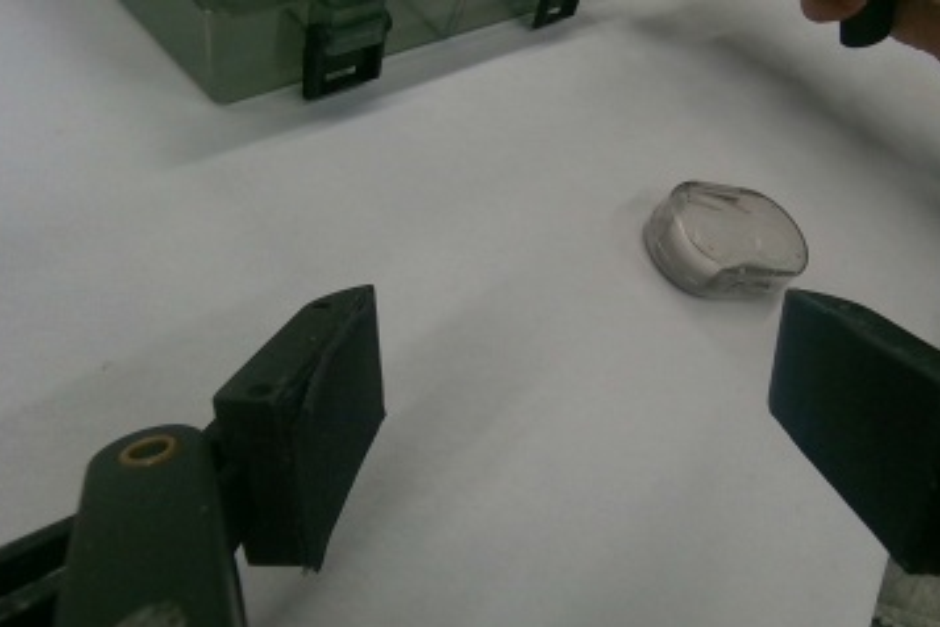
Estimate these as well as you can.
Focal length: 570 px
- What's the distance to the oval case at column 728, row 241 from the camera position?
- ~20.0cm
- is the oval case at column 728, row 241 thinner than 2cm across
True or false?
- false
